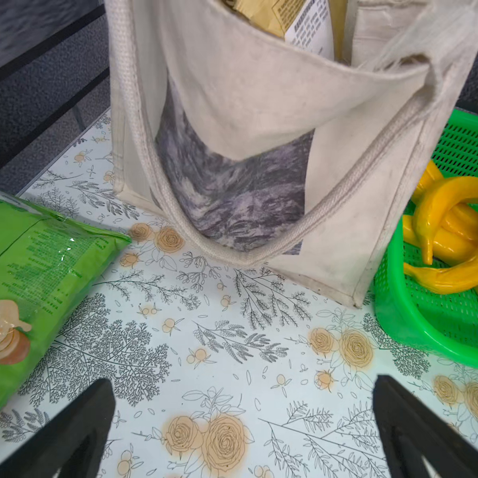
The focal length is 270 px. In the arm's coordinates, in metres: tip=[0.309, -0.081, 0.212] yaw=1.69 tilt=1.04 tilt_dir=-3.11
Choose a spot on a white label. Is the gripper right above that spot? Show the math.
White label: at (308, 34)
Going straight down, the gripper lands at: (208, 409)
Offset right in the image ~ 0.053 m
Offset up in the image ~ 0.229 m
Image right, in the arm's axes = (cos(yaw), sin(yaw)) = (cos(1.69), sin(1.69)) = (-0.119, 0.993)
Image up, in the arm's axes = (-sin(yaw), cos(yaw)) = (-0.993, -0.119)
Move = offset right * image right + offset up * image up = 0.053 * (-0.119, 0.993) + 0.229 * (-0.993, -0.119) = (-0.234, 0.025) m
Goal = tip + move = (0.309, -0.081) + (-0.234, 0.025) = (0.075, -0.056) m
Length of the move = sqrt((-0.234)**2 + 0.025**2) = 0.235 m
Lined up (within 0.02 m)? 0.235 >= 0.02, so no
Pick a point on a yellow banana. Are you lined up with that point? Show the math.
Yellow banana: at (457, 190)
Going straight down, the gripper lands at: (208, 409)
Offset right in the image ~ 0.317 m
Offset up in the image ~ 0.237 m
Image right, in the arm's axes = (cos(yaw), sin(yaw)) = (cos(1.69), sin(1.69)) = (-0.119, 0.993)
Image up, in the arm's axes = (-sin(yaw), cos(yaw)) = (-0.993, -0.119)
Move = offset right * image right + offset up * image up = 0.317 * (-0.119, 0.993) + 0.237 * (-0.993, -0.119) = (-0.273, 0.287) m
Goal = tip + move = (0.309, -0.081) + (-0.273, 0.287) = (0.036, 0.206) m
Length of the move = sqrt((-0.273)**2 + 0.287**2) = 0.396 m
Lined up (within 0.02 m)? 0.396 >= 0.02, so no
